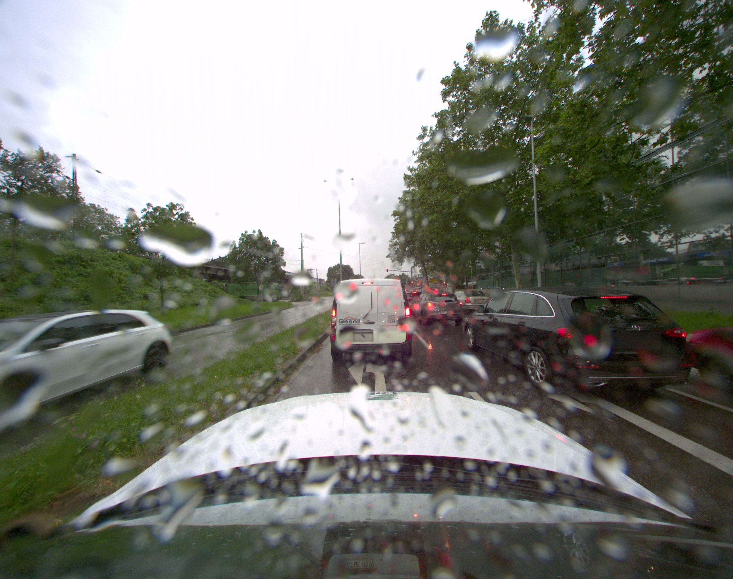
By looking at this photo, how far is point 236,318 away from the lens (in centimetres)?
1906

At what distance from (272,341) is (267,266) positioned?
25796 millimetres

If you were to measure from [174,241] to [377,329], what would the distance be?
16597 millimetres

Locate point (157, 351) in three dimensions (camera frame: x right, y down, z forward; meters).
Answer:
(-4.60, 1.35, 5.88)

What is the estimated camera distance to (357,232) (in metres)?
5.71

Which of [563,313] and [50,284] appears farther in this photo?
[50,284]

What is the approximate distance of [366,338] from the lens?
5.55 metres

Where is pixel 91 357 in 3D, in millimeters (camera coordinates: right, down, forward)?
(-4593, 1123, 4502)

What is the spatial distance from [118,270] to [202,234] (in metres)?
11.5

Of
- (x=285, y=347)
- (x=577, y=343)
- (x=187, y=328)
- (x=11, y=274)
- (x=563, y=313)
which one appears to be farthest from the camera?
(x=11, y=274)

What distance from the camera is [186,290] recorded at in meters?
28.2

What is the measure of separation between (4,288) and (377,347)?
2234 centimetres

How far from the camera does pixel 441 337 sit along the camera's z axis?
11353 mm

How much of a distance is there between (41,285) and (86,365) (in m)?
19.8

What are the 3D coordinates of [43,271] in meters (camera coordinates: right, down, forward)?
(-22.20, -1.09, 18.59)

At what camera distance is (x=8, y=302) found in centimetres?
1313

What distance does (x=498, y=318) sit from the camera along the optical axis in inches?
210

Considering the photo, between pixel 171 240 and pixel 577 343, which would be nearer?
pixel 577 343

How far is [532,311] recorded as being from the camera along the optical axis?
439cm

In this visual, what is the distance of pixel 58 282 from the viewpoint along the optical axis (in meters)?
17.4

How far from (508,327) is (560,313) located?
1167mm

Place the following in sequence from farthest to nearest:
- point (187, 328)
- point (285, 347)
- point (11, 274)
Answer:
point (11, 274), point (187, 328), point (285, 347)

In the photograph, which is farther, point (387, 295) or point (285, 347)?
point (285, 347)
